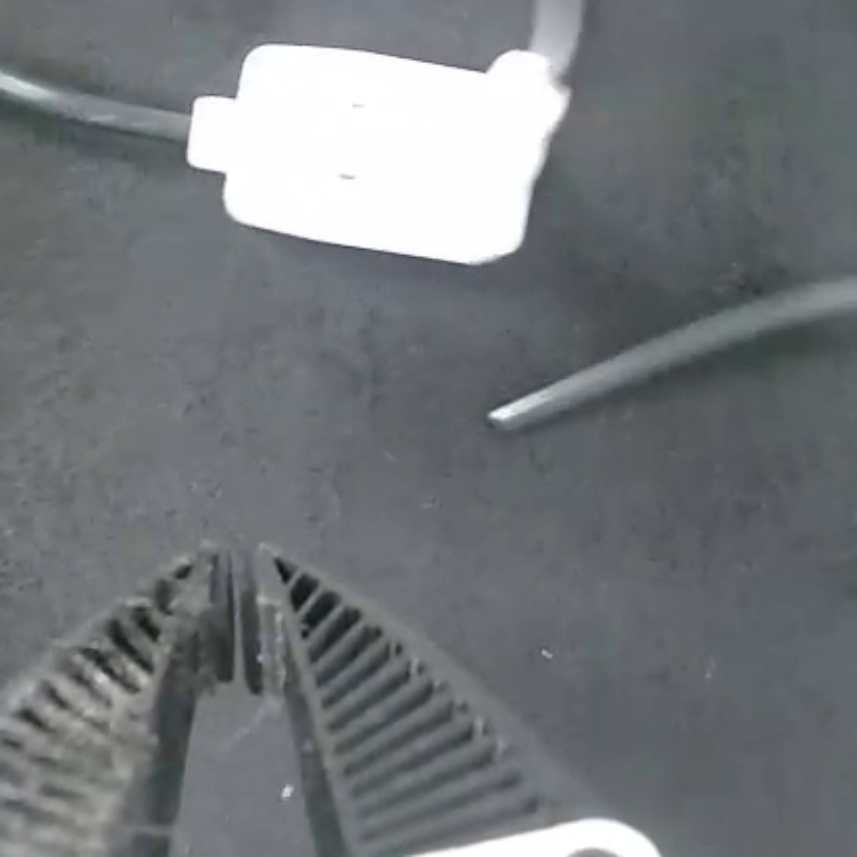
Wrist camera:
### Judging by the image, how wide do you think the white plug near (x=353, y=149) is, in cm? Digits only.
3.3

